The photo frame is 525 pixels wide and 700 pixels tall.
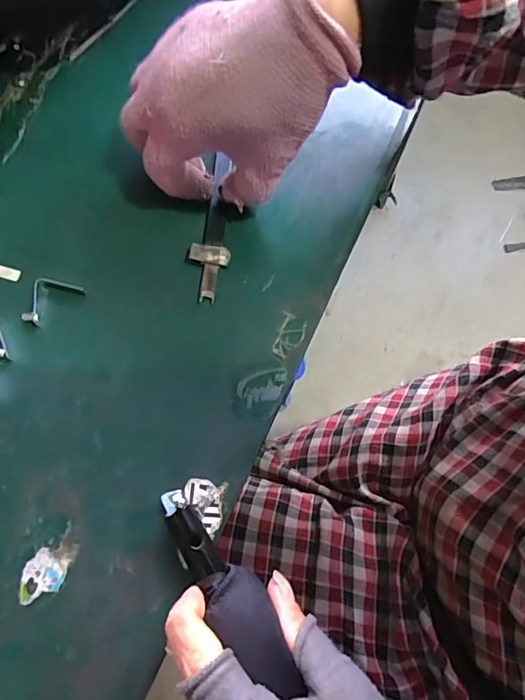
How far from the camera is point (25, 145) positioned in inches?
12.86

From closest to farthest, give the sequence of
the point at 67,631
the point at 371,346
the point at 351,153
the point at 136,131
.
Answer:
the point at 67,631 → the point at 136,131 → the point at 351,153 → the point at 371,346

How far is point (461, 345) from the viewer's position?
1097mm

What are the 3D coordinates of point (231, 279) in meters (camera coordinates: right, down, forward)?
(-0.020, -0.045, 0.294)

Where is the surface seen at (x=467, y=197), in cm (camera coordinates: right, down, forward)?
(52.9, -39.2, 119.9)

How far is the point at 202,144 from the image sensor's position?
253 millimetres

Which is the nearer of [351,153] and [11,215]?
[11,215]

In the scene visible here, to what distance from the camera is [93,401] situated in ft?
0.854

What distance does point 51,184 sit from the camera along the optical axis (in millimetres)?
314

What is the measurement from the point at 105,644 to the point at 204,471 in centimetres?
9.3

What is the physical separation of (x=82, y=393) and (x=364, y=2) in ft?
0.787

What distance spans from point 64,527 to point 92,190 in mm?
213

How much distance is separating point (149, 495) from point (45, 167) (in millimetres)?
233

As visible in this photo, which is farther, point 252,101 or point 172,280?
point 172,280

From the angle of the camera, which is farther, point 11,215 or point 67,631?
point 11,215

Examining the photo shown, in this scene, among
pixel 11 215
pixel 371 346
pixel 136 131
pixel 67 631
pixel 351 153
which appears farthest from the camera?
pixel 371 346

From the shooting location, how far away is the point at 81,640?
8.89 inches

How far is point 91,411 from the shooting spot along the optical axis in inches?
10.16

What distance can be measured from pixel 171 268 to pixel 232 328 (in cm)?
5.7

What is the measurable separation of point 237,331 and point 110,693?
7.57 inches

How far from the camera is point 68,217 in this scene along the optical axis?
306 mm

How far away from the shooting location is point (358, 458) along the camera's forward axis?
386mm

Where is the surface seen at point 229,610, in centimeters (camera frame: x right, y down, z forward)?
(-1.5, 11.9, 21.2)
